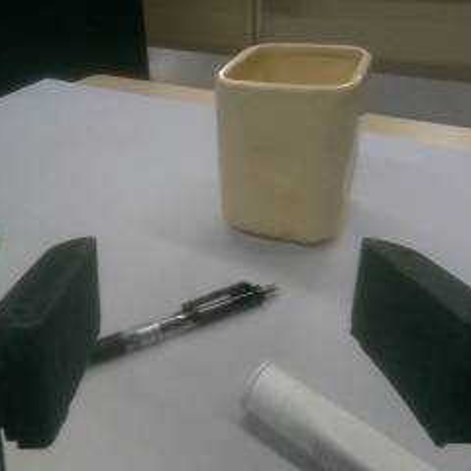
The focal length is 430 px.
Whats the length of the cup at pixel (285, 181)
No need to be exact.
About 5 in
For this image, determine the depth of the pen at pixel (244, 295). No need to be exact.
About 10 in
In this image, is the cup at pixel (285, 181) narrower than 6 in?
Yes
